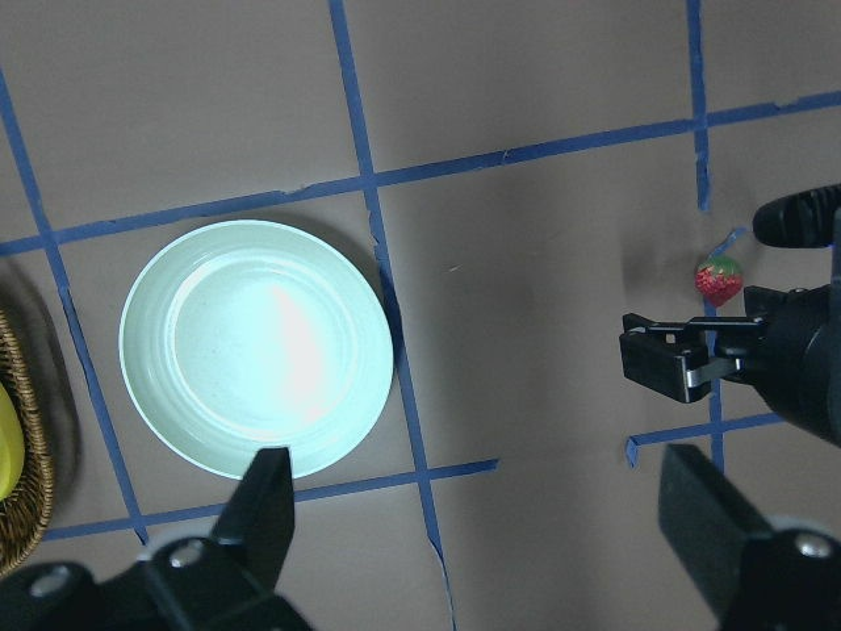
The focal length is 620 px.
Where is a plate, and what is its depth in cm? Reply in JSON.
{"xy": [256, 347], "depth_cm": 46.3}
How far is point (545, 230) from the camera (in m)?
0.45
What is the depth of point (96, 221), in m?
0.44
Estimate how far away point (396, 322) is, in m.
0.47
